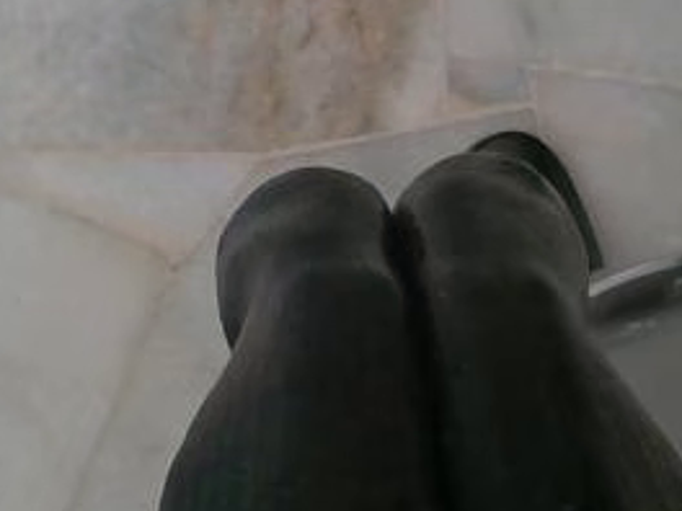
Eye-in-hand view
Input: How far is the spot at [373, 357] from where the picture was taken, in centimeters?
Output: ~6.8 cm.
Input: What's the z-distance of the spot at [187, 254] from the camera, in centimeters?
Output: ~63.4 cm.
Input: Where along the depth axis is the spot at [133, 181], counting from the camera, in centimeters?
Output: ~63.1 cm.
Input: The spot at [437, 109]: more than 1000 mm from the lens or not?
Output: No.
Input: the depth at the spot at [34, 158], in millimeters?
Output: ~633 mm.
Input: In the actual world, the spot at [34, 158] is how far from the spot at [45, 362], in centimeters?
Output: ~12.6 cm.
